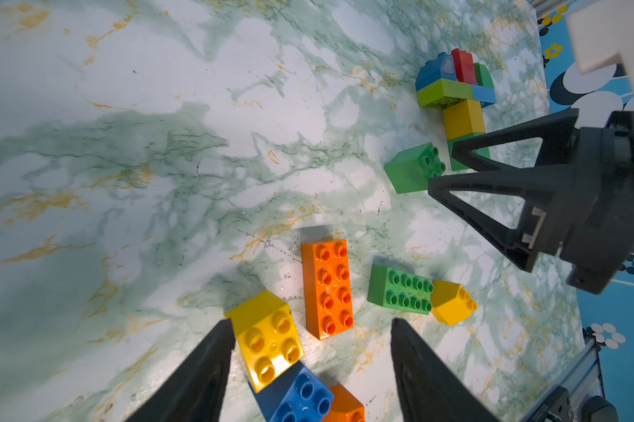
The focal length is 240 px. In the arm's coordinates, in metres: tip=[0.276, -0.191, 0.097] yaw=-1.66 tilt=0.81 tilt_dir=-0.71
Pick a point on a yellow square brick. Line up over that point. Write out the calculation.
Yellow square brick: pixel (269, 340)
Going straight down, the gripper lands at: (243, 292)
Gap right in the picture ≈ 0.004 m
Gap up in the picture ≈ -0.018 m
Picture right, in the arm's axes = (cos(yaw), sin(yaw)) = (cos(-1.66), sin(-1.66)) = (-0.089, -0.996)
Picture up, in the arm's axes = (-sin(yaw), cos(yaw)) = (0.996, -0.089)
Move = gap right * picture right + gap up * picture up = 0.004 * (-0.089, -0.996) + (-0.018) * (0.996, -0.089) = (-0.018, -0.002) m
Target = tip + move = (0.276, -0.191) + (-0.018, -0.002) = (0.258, -0.193) m
Distance to move = sqrt((-0.018)^2 + (-0.002)^2) = 0.018 m
Lined up already (within 0.02 m)? 0.018 < 0.02, so yes
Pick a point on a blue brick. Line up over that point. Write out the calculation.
Blue brick: pixel (299, 400)
Going straight down, the gripper lands at: (243, 292)
Gap right in the picture ≈ 0.023 m
Gap up in the picture ≈ -0.052 m
Picture right, in the arm's axes = (cos(yaw), sin(yaw)) = (cos(-1.66), sin(-1.66)) = (-0.089, -0.996)
Picture up, in the arm's axes = (-sin(yaw), cos(yaw)) = (0.996, -0.089)
Move = gap right * picture right + gap up * picture up = 0.023 * (-0.089, -0.996) + (-0.052) * (0.996, -0.089) = (-0.054, -0.018) m
Target = tip + move = (0.276, -0.191) + (-0.054, -0.018) = (0.222, -0.209) m
Distance to move = sqrt((-0.054)^2 + (-0.018)^2) = 0.057 m
Lined up already (within 0.02 m)? 0.057 >= 0.02, so no
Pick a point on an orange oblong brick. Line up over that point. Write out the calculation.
Orange oblong brick: pixel (327, 288)
Going straight down, the gripper lands at: (243, 292)
Gap right in the picture ≈ 0.057 m
Gap up in the picture ≈ 0.001 m
Picture right, in the arm's axes = (cos(yaw), sin(yaw)) = (cos(-1.66), sin(-1.66)) = (-0.089, -0.996)
Picture up, in the arm's axes = (-sin(yaw), cos(yaw)) = (0.996, -0.089)
Move = gap right * picture right + gap up * picture up = 0.057 * (-0.089, -0.996) + 0.001 * (0.996, -0.089) = (-0.004, -0.057) m
Target = tip + move = (0.276, -0.191) + (-0.004, -0.057) = (0.272, -0.248) m
Distance to move = sqrt((-0.004)^2 + (-0.057)^2) = 0.057 m
Lined up already (within 0.02 m)? 0.057 >= 0.02, so no
